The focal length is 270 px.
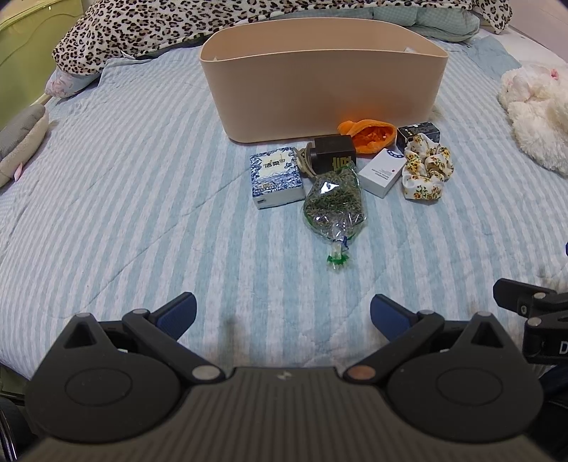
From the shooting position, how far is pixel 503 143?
0.923 ft

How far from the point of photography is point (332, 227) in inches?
8.55

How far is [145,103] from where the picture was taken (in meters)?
0.423

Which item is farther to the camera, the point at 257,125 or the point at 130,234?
the point at 257,125

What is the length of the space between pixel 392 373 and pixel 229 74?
0.268 metres

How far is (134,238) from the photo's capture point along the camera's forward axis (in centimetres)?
24.9

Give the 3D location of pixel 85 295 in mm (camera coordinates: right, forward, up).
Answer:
(-211, 217, -64)

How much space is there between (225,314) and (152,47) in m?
0.816

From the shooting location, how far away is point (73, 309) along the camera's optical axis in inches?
8.19

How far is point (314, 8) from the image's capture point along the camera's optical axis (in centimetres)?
52.8

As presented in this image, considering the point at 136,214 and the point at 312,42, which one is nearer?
the point at 136,214

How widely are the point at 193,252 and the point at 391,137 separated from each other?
239 mm

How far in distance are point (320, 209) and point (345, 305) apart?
81 millimetres

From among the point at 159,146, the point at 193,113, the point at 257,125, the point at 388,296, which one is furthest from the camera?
the point at 193,113

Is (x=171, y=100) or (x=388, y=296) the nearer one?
(x=388, y=296)

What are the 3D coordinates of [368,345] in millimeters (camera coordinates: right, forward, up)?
(63, 182, -84)

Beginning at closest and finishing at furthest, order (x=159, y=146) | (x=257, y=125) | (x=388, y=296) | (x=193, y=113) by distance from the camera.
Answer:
(x=388, y=296) < (x=257, y=125) < (x=159, y=146) < (x=193, y=113)

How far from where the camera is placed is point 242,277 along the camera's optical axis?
0.217m

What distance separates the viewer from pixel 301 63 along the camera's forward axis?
0.218 meters

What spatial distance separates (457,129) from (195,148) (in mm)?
367

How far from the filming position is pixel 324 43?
0.354 m

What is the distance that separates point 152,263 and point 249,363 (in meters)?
0.132

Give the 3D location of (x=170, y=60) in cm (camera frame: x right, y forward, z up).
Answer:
(-31.7, 57.1, 48.2)
